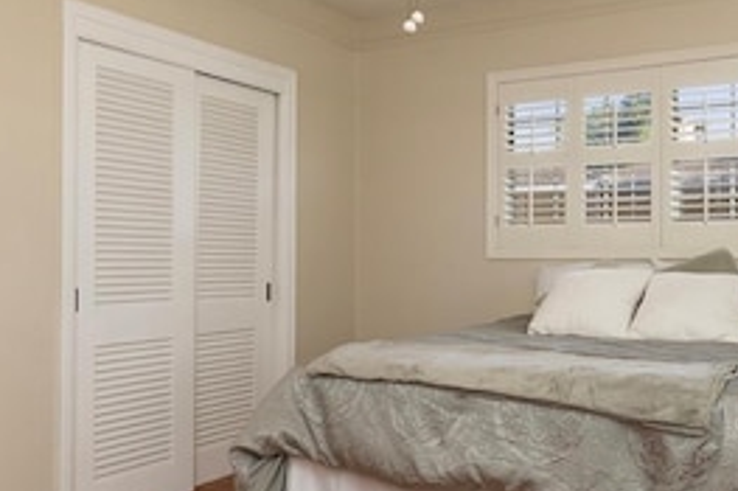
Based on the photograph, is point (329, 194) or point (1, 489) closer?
point (1, 489)

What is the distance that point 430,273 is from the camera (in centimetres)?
445

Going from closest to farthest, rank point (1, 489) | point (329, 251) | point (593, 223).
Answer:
point (1, 489), point (593, 223), point (329, 251)

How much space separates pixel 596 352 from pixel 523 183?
1.78 meters

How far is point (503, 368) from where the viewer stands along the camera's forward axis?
2.05 metres

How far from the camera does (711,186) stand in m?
3.43

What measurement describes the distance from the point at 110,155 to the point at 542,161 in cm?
212

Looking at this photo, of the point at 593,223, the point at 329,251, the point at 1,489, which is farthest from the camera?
the point at 329,251

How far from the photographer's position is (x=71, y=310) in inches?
128

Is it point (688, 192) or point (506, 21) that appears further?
point (506, 21)

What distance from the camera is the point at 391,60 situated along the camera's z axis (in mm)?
4624

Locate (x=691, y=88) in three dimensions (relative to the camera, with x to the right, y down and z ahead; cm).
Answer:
(164, -79, 351)

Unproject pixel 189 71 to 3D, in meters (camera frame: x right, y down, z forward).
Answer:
(-0.79, -0.82, 3.73)

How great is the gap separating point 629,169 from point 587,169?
0.23 metres

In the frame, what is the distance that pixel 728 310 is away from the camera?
9.23 feet

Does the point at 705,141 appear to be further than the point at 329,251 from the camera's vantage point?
No

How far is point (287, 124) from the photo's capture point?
424cm

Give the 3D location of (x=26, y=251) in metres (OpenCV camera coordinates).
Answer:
(-1.25, 0.02, 3.13)

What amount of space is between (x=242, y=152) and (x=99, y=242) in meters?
0.95

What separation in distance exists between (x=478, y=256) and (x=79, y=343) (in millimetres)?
2062

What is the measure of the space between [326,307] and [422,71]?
152 cm

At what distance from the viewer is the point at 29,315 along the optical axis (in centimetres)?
314

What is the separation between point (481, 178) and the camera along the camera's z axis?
4.24 meters
